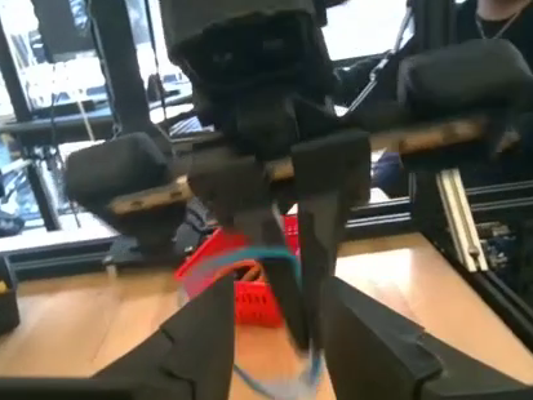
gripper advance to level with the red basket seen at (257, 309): 24.4 cm.
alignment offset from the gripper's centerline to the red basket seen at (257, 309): Right 0.8 cm, down 15.3 cm.
